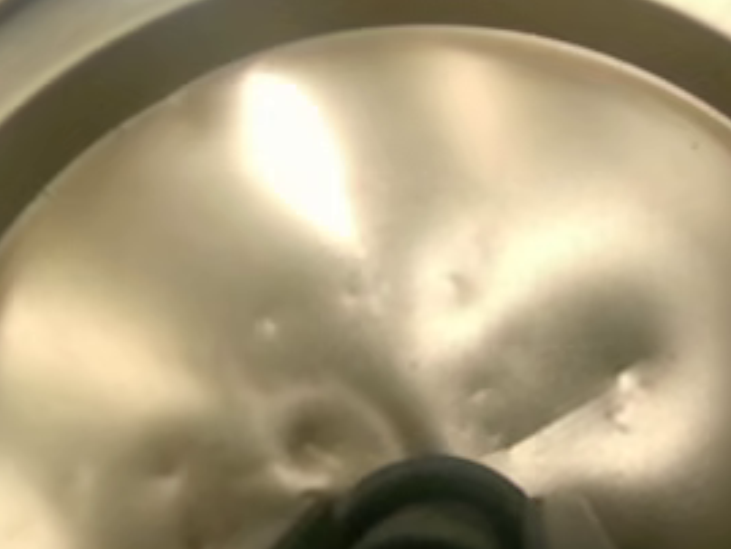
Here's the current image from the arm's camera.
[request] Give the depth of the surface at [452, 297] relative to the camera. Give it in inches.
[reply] about 6.1 inches
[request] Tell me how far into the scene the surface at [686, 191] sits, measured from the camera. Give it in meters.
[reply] about 0.151 meters
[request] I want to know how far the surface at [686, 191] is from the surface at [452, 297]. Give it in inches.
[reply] about 1.5 inches
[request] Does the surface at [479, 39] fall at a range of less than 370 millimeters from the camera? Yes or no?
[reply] yes
